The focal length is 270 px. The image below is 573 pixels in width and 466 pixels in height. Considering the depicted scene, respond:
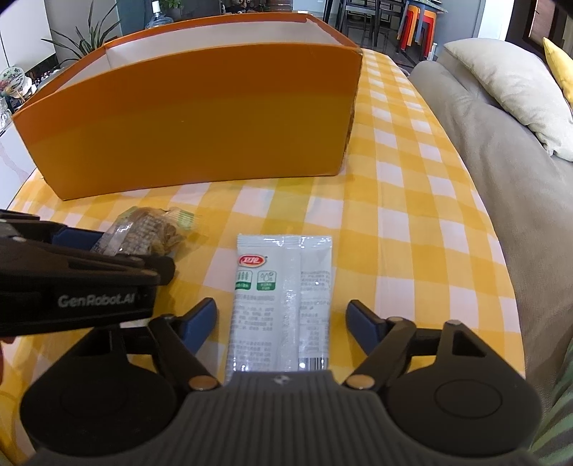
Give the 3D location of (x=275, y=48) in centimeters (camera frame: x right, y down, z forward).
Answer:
(-0.5, -12.0, 13.5)

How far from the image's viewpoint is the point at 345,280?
0.170m

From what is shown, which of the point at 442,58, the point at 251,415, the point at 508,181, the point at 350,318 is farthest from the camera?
the point at 442,58

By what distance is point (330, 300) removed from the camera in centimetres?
16.2

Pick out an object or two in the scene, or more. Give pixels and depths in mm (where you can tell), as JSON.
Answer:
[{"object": "cream cushion", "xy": [508, 82]}, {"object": "grey sofa", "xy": [502, 171], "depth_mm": 334}]

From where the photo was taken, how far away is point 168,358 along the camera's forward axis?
6.6 centimetres

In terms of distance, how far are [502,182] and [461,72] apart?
43.5 cm

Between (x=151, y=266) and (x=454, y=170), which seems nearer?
(x=151, y=266)

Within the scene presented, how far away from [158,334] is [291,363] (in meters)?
0.078

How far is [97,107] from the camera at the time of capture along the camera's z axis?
0.145 metres

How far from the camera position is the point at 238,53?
0.446ft

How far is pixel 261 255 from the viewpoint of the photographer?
0.568ft

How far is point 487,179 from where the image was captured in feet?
1.184

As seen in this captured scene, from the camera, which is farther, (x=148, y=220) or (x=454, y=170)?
(x=454, y=170)

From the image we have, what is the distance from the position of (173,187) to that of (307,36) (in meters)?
0.261

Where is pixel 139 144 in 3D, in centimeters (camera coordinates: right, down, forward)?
(-11.3, -7.7, 18.0)

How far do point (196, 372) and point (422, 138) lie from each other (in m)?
0.332

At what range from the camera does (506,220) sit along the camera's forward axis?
306 millimetres
